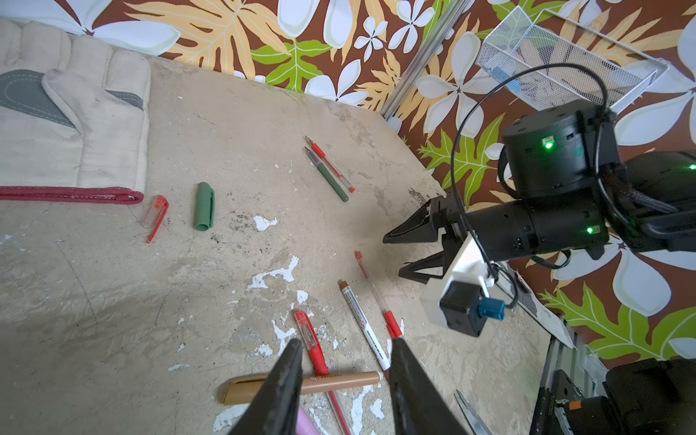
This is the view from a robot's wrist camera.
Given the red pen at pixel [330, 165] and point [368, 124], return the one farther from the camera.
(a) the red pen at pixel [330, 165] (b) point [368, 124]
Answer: (b) point [368, 124]
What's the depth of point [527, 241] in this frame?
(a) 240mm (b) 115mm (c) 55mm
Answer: (a) 240mm
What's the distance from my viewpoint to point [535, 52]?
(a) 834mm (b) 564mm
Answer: (b) 564mm
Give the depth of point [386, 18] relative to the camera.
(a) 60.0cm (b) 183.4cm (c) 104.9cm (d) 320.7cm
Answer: (a) 60.0cm
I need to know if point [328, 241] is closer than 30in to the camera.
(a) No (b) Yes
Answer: (b) Yes
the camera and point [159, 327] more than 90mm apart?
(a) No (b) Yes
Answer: (b) Yes
